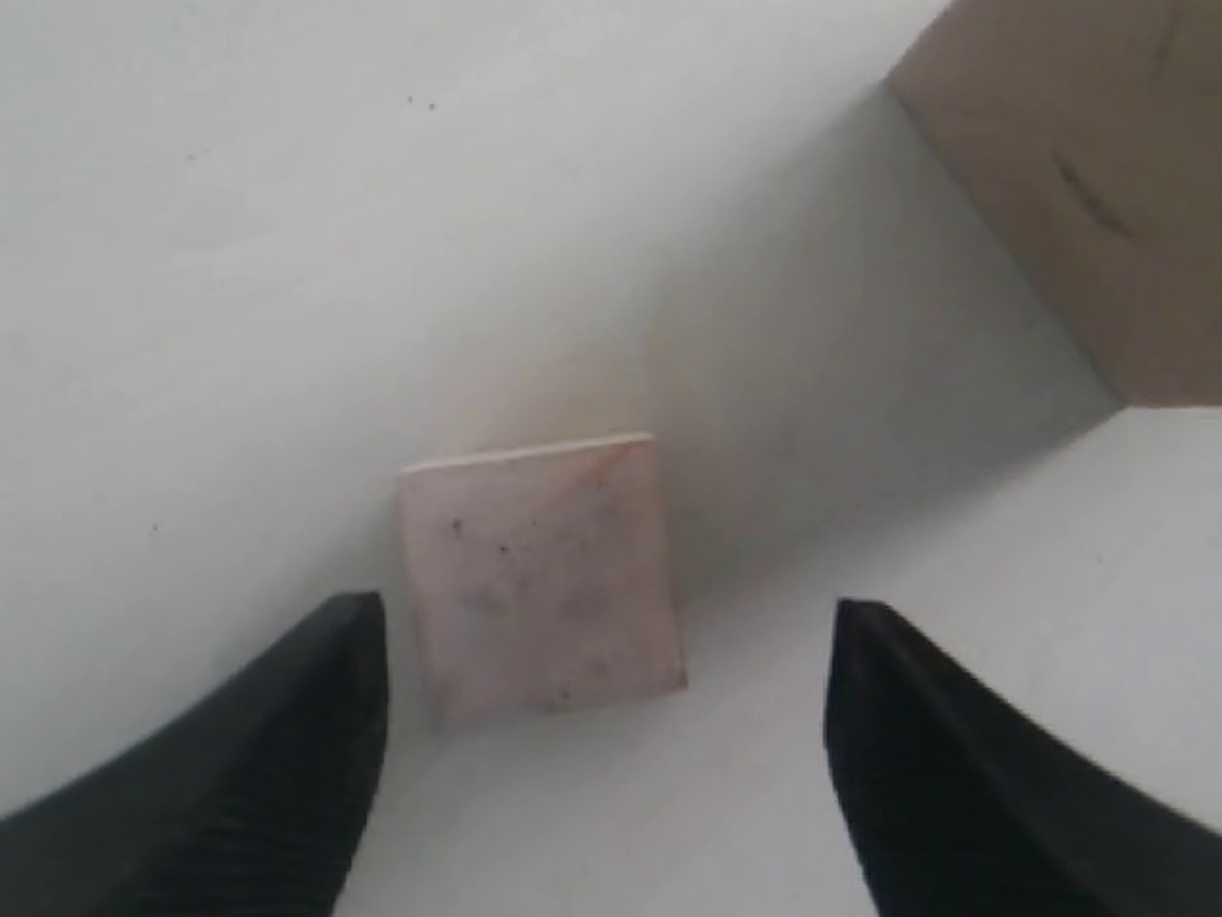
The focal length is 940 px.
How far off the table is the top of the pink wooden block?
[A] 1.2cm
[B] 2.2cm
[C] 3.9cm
[C] 3.9cm
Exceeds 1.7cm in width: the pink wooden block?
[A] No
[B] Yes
[B] Yes
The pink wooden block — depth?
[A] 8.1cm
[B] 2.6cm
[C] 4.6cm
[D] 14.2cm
[D] 14.2cm
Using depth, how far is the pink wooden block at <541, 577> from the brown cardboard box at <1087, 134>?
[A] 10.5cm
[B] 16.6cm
[A] 10.5cm
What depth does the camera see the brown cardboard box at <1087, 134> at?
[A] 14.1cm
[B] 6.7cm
[A] 14.1cm
